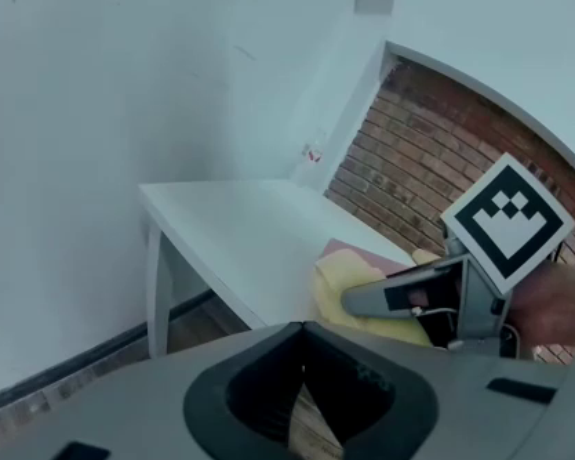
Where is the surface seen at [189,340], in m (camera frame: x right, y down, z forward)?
(-0.443, 0.495, 0.838)

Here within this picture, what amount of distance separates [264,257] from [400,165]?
0.756 m

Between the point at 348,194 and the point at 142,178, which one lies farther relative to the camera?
the point at 348,194

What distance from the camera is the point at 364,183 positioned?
2.874 feet

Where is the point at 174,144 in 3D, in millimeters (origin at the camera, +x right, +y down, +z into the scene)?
(-264, -196, 434)

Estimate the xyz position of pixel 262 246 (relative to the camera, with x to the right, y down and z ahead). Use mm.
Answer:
(-42, 28, 348)

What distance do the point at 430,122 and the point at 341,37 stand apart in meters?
0.488

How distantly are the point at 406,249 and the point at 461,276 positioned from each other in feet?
2.754

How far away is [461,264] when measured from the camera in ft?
0.353

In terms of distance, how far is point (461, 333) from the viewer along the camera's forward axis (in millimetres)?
99

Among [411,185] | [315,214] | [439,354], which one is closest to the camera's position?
[439,354]

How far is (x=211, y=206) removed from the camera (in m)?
0.382

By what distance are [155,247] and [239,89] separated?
0.430m

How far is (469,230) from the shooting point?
0.101 metres

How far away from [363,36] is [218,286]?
2.980 ft

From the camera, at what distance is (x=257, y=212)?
0.443 metres

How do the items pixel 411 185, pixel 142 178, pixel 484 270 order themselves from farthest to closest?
1. pixel 411 185
2. pixel 142 178
3. pixel 484 270

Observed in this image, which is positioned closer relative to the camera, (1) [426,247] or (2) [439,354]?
(2) [439,354]

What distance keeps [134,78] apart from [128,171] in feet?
0.628

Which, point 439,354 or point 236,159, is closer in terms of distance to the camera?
point 439,354

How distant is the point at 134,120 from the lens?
13.06 inches

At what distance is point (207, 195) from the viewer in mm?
407

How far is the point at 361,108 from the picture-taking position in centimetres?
77.5
